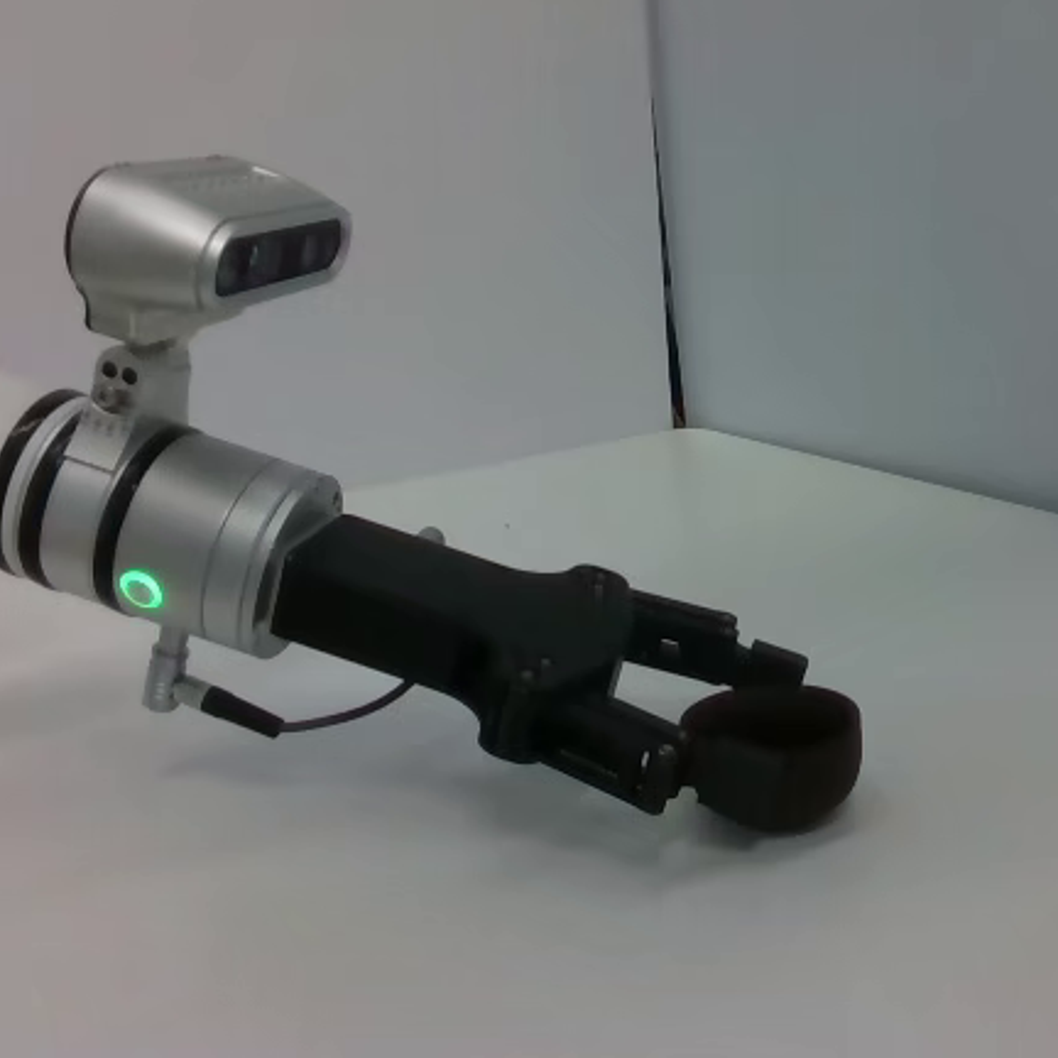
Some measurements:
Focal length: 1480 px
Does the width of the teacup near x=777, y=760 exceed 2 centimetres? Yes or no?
yes

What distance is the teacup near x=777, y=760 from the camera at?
39.8 centimetres

